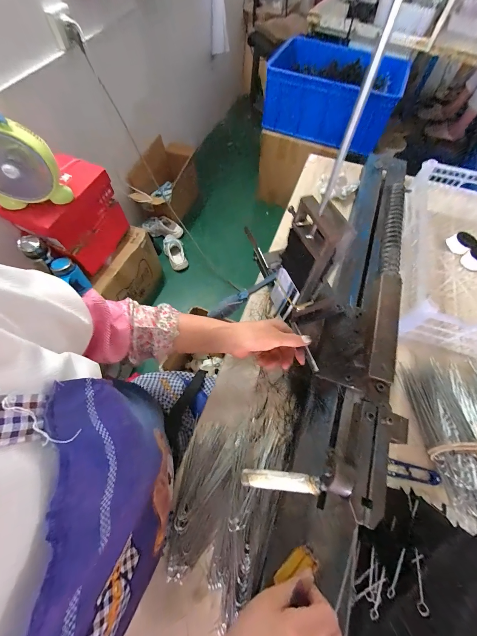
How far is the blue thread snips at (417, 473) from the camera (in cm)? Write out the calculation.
Edge pixels: (387, 467), (441, 480)
Physical size ≈ 8.8 cm
Size in pixels = √((441 - 387)² + (480 - 467)²) = 56 px
Focal length ≈ 250 px
Depth = focal length · physical size / size in pixels = 250 · 8.8 / 56 = 39.3 cm
